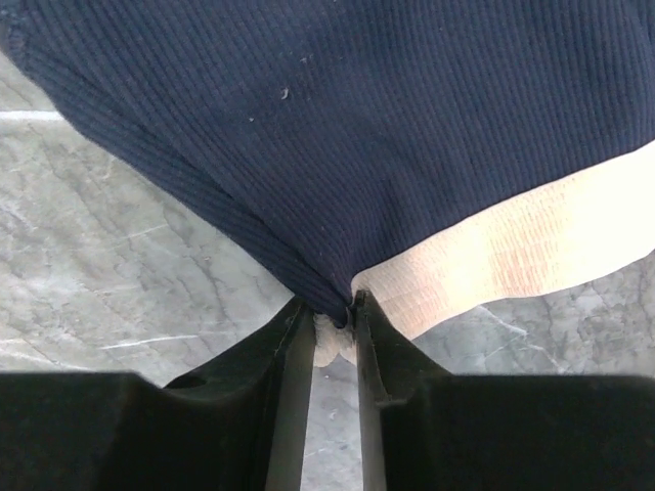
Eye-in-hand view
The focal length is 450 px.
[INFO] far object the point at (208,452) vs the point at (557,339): the point at (557,339)
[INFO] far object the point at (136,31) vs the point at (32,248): the point at (32,248)
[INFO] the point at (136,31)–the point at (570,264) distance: 132 mm
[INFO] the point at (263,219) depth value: 118 mm
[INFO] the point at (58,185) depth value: 122 mm
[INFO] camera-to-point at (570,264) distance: 135 mm
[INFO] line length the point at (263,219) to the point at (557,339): 141 mm
